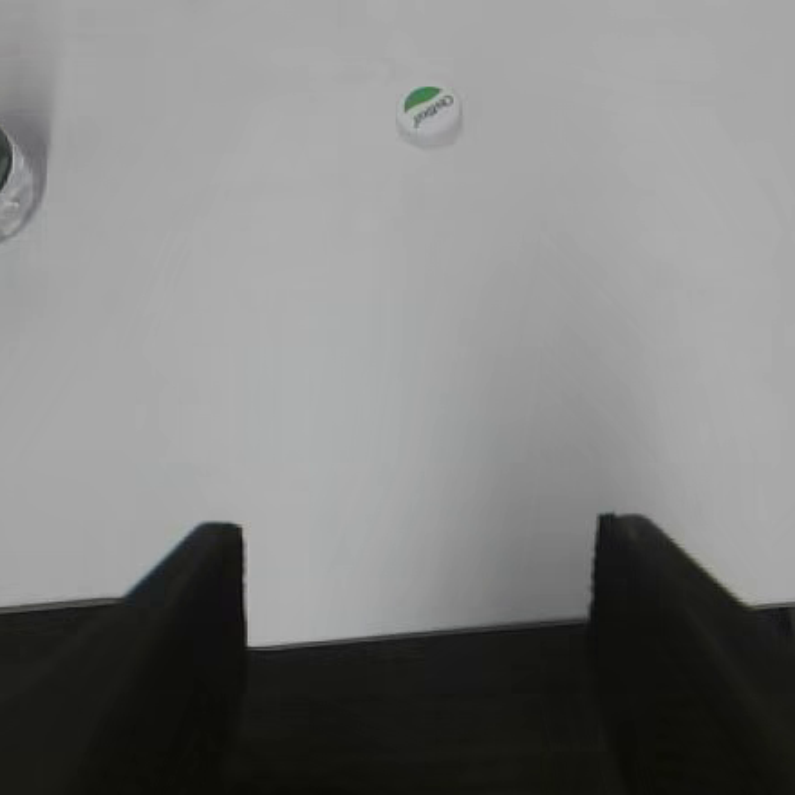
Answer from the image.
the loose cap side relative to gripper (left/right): Right.
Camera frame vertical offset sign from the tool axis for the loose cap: Up.
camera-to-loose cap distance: 42.4 centimeters.
